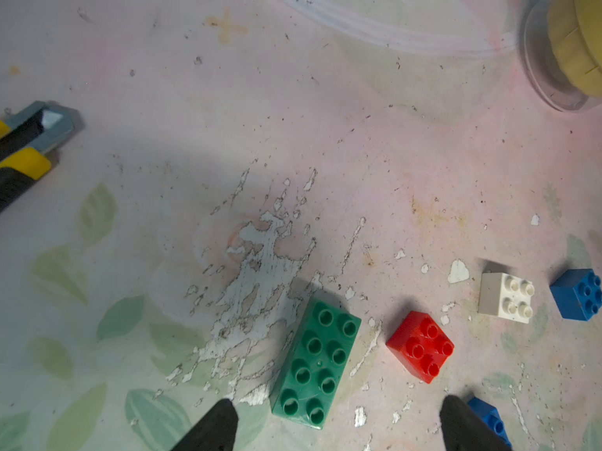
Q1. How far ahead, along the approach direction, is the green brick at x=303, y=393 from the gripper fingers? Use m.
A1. Roughly 0.036 m.

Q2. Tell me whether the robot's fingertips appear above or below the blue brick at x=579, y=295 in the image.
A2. In the image, the robot's fingertips are below the blue brick at x=579, y=295.

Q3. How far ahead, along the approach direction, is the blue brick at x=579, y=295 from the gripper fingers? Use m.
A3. Roughly 0.120 m.

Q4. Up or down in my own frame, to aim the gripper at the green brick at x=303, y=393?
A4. The gripper should go down.

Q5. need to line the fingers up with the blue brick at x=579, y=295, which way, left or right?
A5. It's right for the blue brick at x=579, y=295.

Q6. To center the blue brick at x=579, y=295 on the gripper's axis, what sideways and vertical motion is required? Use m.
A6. Shift 0.203 m to the right and 0.043 m down.

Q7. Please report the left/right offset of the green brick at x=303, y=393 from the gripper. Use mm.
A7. Roughly 20 mm to the left.

